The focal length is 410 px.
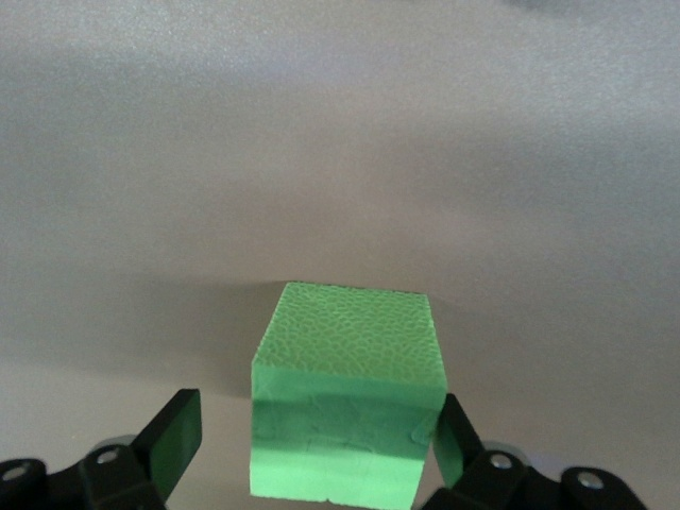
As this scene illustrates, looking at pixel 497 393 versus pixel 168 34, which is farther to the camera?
pixel 497 393

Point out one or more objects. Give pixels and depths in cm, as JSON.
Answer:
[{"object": "green block", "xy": [351, 403], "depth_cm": 12.9}]

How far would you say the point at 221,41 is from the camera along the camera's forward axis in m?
0.146

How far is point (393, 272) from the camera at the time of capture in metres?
0.176

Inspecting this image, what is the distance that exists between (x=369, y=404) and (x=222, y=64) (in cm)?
12.9

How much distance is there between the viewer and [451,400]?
0.468 ft

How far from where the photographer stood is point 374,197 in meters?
0.164

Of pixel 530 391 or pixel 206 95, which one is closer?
pixel 206 95

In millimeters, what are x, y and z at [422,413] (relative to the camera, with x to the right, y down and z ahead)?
(25, 48, 129)

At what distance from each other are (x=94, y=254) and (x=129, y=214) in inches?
1.09

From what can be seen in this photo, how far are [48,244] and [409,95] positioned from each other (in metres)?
0.168

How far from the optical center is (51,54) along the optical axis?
5.95 inches

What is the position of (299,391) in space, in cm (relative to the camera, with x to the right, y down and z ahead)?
(-1.4, 4.1, 12.9)

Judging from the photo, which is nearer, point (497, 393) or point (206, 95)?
point (206, 95)

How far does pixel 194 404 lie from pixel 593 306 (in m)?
0.167

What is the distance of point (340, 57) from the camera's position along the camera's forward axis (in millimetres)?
145

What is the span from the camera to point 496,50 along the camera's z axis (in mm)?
141

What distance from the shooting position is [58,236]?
18.0 cm
